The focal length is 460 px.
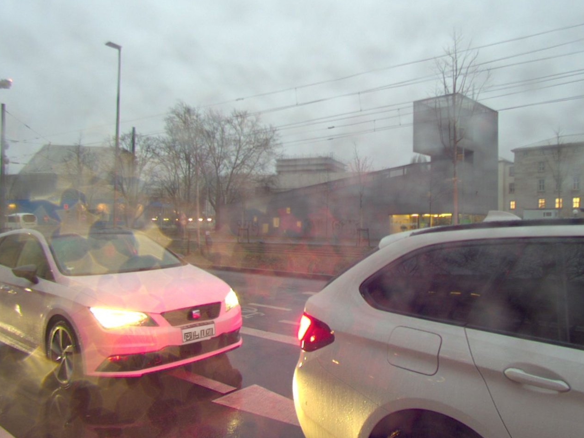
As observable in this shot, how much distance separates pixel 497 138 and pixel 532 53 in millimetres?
50809

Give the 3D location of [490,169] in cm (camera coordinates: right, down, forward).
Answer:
(2053, -494, 4641)

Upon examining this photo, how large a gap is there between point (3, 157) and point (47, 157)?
299 cm

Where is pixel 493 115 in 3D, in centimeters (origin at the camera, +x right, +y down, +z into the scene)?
(2109, -1051, 4709)

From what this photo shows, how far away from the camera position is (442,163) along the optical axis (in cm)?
4225

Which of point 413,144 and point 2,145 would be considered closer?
point 2,145

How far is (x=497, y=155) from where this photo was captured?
4762 cm

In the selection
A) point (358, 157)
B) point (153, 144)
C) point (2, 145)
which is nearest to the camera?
point (358, 157)

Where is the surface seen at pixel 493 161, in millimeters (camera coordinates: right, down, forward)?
(21148, -5818, 47072)

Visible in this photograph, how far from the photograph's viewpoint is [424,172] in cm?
4360

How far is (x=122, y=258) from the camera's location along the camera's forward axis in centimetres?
630

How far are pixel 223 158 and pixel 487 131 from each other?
137 ft

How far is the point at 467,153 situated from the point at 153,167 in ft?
168

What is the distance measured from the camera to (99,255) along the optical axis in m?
6.10

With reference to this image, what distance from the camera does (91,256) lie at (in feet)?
22.7

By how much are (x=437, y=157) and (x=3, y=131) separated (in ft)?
123

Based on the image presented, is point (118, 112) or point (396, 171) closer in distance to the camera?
point (118, 112)

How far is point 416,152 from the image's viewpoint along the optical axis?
146 ft

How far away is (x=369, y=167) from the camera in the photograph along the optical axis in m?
25.7

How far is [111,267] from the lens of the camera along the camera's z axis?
241 inches

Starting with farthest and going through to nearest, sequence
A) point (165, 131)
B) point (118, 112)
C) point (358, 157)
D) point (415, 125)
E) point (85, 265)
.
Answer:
point (165, 131) > point (415, 125) > point (358, 157) > point (118, 112) > point (85, 265)

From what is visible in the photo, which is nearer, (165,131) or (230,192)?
(165,131)

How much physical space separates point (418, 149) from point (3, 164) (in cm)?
3450
